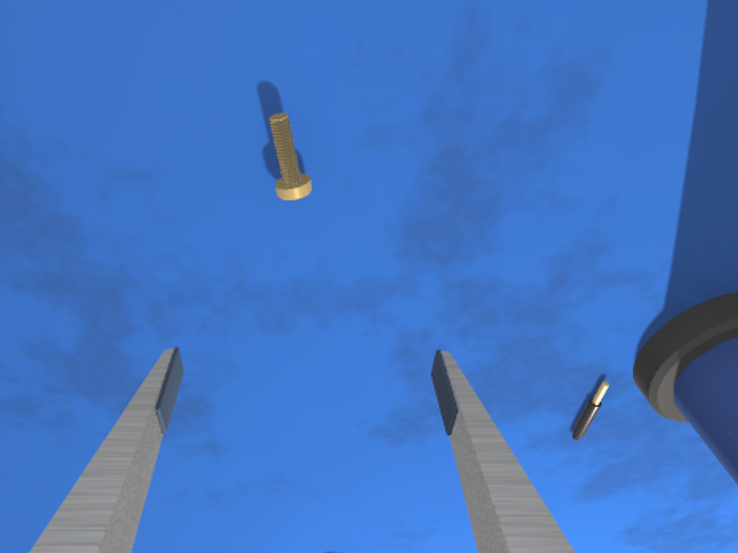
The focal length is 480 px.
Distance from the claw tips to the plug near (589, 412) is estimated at 25.6 cm.
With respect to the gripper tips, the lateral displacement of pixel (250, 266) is 3.0 cm left.
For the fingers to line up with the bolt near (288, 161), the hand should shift 0.9 cm left.
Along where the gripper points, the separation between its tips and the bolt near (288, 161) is 9.7 cm.
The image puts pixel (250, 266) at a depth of 23.6 cm.
